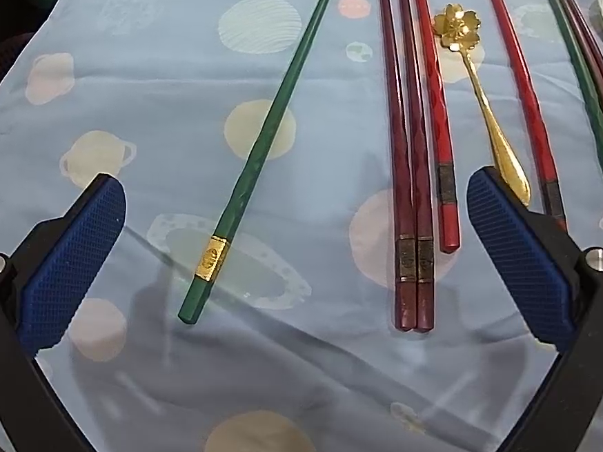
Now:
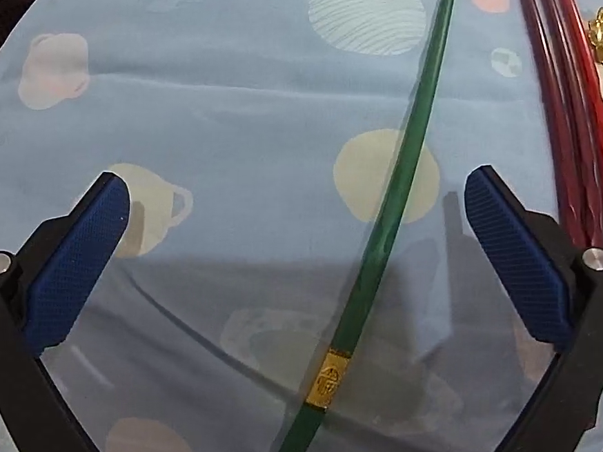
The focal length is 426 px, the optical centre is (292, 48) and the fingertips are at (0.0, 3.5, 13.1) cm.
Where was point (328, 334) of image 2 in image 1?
[213, 229]
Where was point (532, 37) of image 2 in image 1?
[385, 33]
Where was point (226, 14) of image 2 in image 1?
[163, 34]
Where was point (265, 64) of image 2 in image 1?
[185, 64]
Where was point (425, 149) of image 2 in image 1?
[287, 111]
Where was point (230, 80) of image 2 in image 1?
[163, 75]
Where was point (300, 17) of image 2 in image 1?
[211, 32]
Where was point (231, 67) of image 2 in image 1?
[164, 68]
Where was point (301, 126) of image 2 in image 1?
[205, 101]
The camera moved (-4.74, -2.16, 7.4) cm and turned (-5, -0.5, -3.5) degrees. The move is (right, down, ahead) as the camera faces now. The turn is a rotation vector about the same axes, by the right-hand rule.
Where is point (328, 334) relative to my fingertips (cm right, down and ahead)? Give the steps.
In image 1: (213, 229)
Lens distortion: too large to triangulate
Depth ≈ 10.4 cm
Right of the camera ≈ 1.0 cm
Down from the camera ≈ 8.4 cm
Offset = (right, down, depth) − fingertips = (1.0, 8.4, 10.4) − (0.0, 3.5, 13.1) = (1.0, 4.9, -2.7) cm
Would closing now pinch that exact spot? no
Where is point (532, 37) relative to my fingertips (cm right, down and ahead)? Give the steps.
In image 1: (385, 33)
Lens distortion: too large to triangulate
Depth ≈ 16.1 cm
Right of the camera ≈ 10.3 cm
Down from the camera ≈ -0.5 cm
Offset = (right, down, depth) − fingertips = (10.3, -0.5, 16.1) − (0.0, 3.5, 13.1) = (10.3, -4.0, 3.0) cm
Would closing now pinch that exact spot? no
